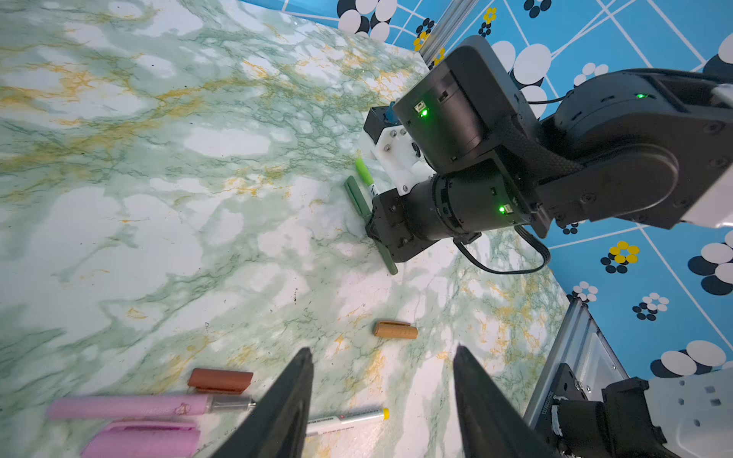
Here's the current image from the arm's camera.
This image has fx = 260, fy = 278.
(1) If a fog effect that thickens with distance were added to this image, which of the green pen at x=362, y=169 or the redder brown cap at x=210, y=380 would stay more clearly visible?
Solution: the redder brown cap
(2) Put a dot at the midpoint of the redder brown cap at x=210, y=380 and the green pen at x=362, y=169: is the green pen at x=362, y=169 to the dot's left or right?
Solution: right
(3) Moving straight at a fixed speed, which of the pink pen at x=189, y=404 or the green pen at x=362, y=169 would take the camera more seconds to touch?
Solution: the green pen
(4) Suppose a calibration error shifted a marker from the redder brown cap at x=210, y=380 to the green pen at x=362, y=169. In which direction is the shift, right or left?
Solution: right
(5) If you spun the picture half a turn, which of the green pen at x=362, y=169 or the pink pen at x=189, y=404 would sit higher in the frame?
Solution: the pink pen
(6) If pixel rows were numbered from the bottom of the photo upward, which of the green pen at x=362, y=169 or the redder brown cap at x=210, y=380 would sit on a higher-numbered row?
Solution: the green pen
